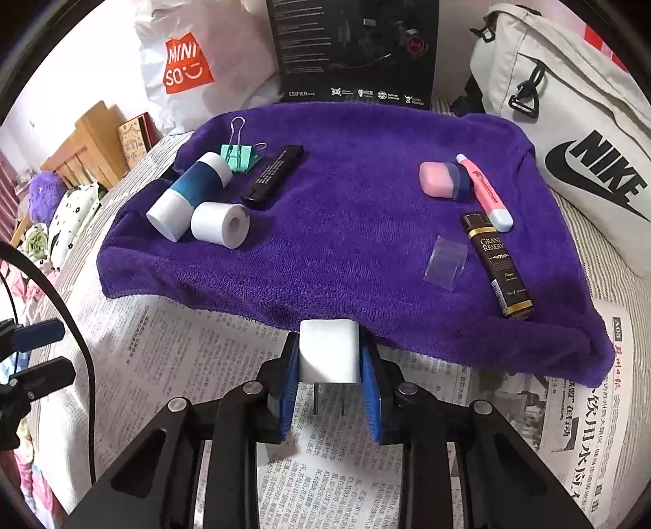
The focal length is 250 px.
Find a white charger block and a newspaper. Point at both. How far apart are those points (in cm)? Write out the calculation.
White charger block: at (328, 344), depth: about 10.3 cm
Newspaper: at (157, 349), depth: about 13.3 cm
Offset in the image plane: about 11.7 cm
Depth offset = 13.3 - 10.3 = 3.0 cm
Straight-line distance = sqrt(offset in the image plane^2 + depth offset^2) = sqrt(11.7^2 + 3.0^2) = 12.1 cm
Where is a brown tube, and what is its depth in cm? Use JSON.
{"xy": [514, 300], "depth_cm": 11.4}
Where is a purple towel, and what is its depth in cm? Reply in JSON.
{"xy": [344, 243], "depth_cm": 15.5}
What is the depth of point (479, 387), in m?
0.107
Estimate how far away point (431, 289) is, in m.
0.134
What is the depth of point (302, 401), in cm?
11.4
